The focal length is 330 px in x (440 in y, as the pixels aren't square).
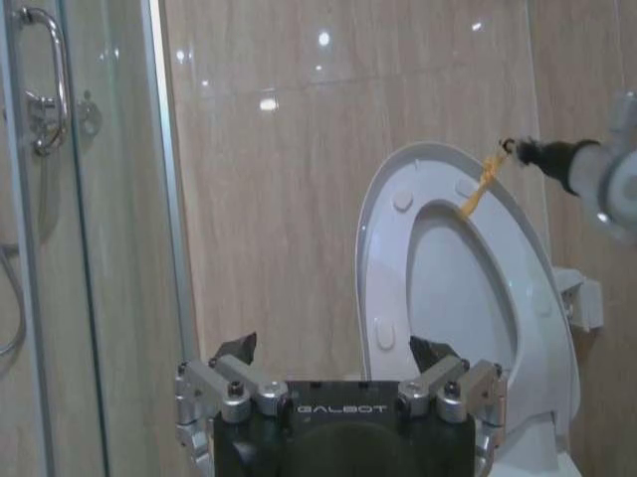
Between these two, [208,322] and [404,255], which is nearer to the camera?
[404,255]

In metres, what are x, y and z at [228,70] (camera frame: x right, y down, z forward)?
(-0.256, -0.369, 0.911)

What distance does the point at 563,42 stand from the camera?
0.862 metres

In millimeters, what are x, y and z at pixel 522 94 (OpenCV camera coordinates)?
(620, -341, 972)

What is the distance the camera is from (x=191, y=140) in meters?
0.907

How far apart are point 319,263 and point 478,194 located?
1.433 feet

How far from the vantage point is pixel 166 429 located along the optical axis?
0.772 metres

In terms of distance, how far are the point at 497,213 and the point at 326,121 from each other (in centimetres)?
49.1

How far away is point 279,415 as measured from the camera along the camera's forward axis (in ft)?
0.433

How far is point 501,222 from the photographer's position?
0.638 meters

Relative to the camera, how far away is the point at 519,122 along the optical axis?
3.192 ft

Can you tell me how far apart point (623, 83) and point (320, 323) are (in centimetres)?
84.2

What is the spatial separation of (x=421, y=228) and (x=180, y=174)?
65.0cm

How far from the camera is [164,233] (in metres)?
0.835

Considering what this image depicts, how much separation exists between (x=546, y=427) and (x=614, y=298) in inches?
15.70

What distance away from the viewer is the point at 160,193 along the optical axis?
83.7 centimetres

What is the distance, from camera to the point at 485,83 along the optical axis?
37.97 inches

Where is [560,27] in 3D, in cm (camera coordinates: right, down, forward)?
(66.2, -44.4, 86.8)

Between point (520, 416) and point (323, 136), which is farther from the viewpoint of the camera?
point (323, 136)

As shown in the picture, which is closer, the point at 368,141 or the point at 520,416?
the point at 520,416

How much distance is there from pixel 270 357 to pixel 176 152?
1.623 feet
